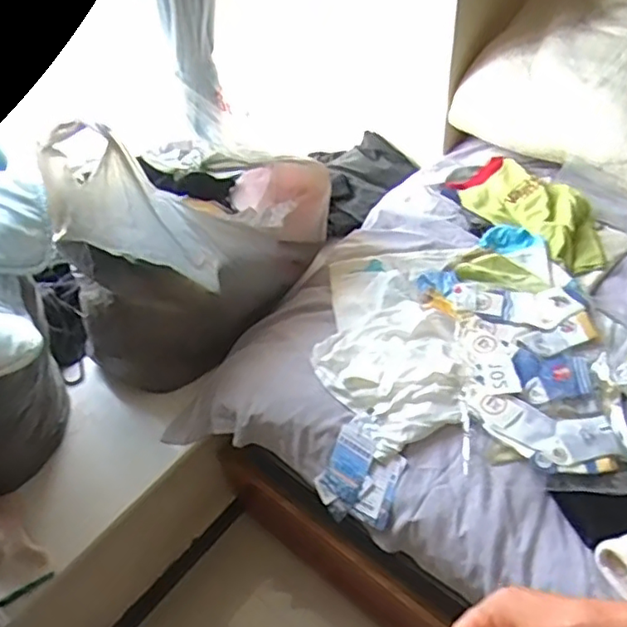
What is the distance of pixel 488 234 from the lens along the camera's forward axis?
1214 millimetres

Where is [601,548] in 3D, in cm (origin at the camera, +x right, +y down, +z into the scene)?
(37.4, 30.5, 79.4)

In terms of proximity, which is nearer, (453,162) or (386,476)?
(386,476)

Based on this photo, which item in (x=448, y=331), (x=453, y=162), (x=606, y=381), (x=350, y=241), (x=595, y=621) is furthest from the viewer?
(x=453, y=162)

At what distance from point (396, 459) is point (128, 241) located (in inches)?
21.17

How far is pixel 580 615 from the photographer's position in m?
0.378

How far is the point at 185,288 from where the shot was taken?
1.063 metres

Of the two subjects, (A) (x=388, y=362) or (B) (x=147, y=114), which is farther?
(B) (x=147, y=114)

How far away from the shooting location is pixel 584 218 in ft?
3.936

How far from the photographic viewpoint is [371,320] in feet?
3.536

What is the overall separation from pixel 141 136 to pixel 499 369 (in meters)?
1.038

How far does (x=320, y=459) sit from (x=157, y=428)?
0.354 meters

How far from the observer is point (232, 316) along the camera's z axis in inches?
45.33

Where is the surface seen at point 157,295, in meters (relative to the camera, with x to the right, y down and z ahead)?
(-0.273, -0.031, 1.074)

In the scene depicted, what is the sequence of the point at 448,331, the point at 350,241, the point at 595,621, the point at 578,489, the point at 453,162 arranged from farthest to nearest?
the point at 453,162 > the point at 350,241 > the point at 448,331 > the point at 578,489 > the point at 595,621

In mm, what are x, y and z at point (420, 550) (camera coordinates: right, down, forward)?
(156, 346, 895)

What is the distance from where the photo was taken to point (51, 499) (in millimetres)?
1086

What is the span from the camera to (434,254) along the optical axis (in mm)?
1184

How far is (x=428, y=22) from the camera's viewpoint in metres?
1.348

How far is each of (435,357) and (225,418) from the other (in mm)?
391

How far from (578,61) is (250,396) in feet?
2.999

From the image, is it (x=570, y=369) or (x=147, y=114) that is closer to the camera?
(x=570, y=369)

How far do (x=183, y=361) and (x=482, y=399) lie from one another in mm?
579
